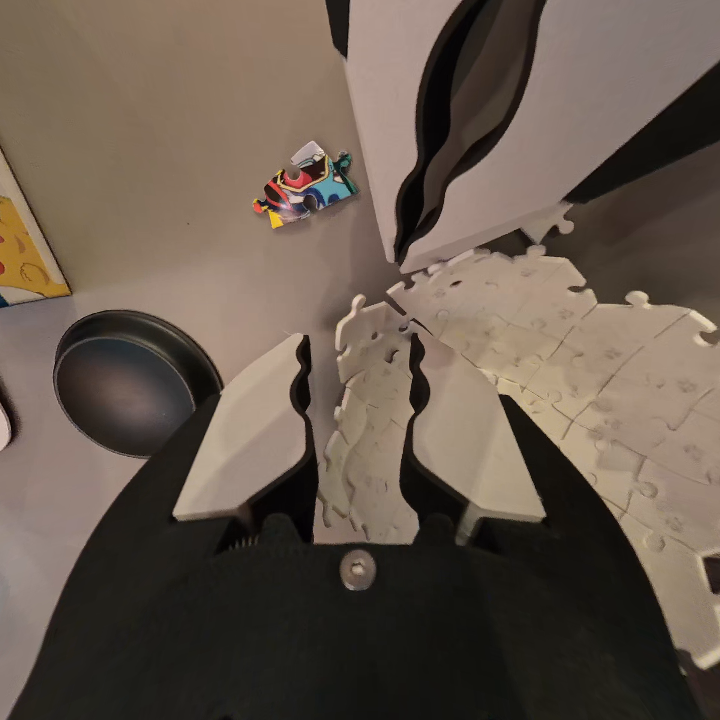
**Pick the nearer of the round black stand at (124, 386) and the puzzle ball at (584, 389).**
the puzzle ball

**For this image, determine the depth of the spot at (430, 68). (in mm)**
approximately 58 millimeters

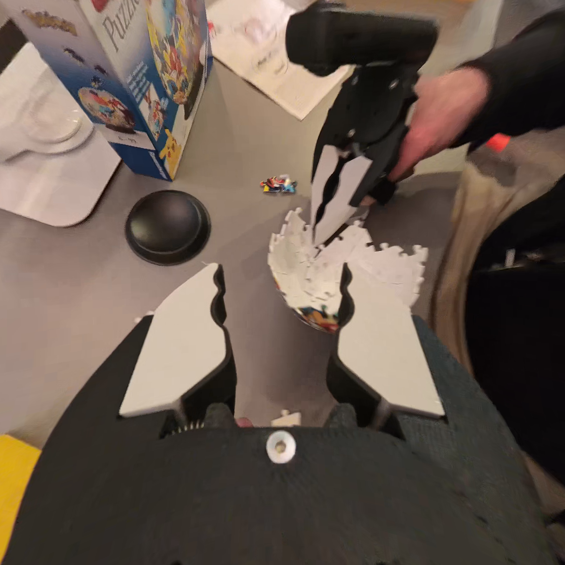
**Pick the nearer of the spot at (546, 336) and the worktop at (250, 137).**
the spot at (546, 336)

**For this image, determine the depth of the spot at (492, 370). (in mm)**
approximately 260 millimeters

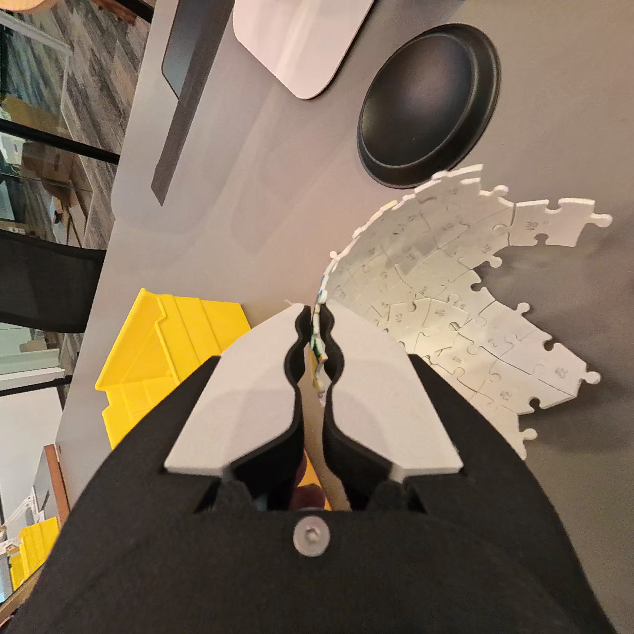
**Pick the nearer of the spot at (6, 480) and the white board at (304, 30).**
the white board at (304, 30)

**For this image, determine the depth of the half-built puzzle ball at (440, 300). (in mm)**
approximately 184 millimeters

